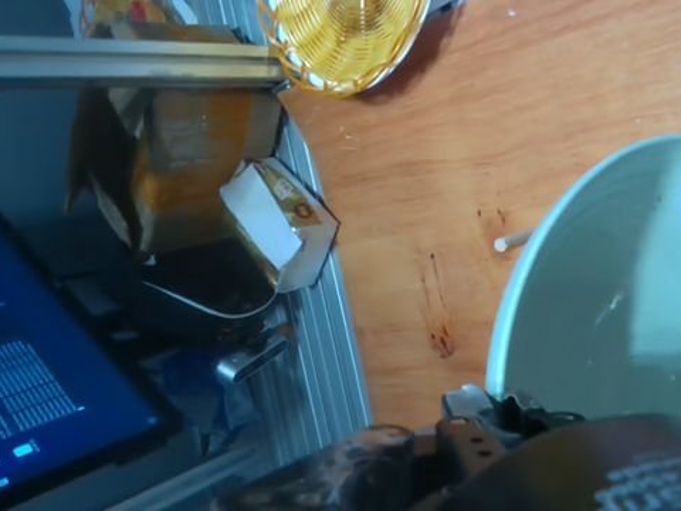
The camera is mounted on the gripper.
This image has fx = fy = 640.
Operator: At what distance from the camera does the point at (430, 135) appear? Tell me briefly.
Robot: I'd estimate 53.7 centimetres.
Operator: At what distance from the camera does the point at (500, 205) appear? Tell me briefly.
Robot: I'd estimate 49.9 centimetres.
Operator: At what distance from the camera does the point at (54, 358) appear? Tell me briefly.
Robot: I'd estimate 64.6 centimetres.
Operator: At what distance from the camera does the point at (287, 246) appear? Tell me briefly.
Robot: I'd estimate 62.1 centimetres.
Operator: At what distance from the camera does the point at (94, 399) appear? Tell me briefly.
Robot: I'd estimate 60.2 centimetres.
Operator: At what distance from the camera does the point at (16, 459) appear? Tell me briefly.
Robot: I'd estimate 53.3 centimetres.
